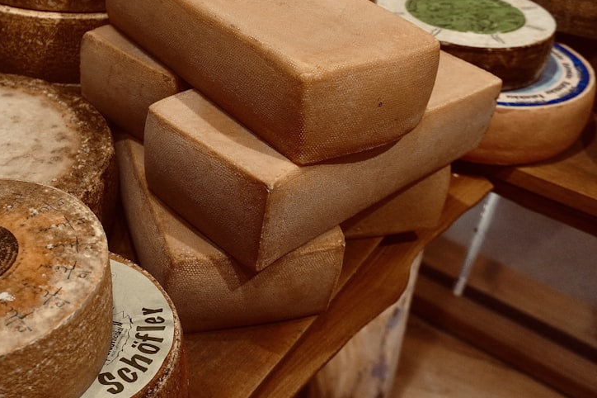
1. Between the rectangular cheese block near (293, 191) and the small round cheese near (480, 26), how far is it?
46.8 cm
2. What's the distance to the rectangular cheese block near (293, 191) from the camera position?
90.5 cm
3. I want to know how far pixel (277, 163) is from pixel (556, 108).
47.8 cm
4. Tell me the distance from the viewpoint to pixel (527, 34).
122.2 cm
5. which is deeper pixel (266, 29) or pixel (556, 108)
pixel (556, 108)
